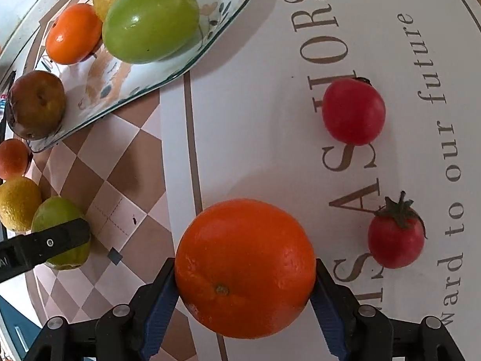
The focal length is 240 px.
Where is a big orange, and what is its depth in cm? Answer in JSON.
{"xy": [245, 262], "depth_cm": 8.2}
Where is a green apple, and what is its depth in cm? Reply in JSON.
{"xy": [154, 18], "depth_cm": 9.0}
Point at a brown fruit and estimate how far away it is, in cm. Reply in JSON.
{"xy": [47, 97], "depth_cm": 14.0}
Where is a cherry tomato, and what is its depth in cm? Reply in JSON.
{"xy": [354, 110], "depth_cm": 9.0}
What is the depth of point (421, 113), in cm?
9.8
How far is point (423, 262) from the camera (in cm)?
10.2
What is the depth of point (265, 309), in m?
0.082
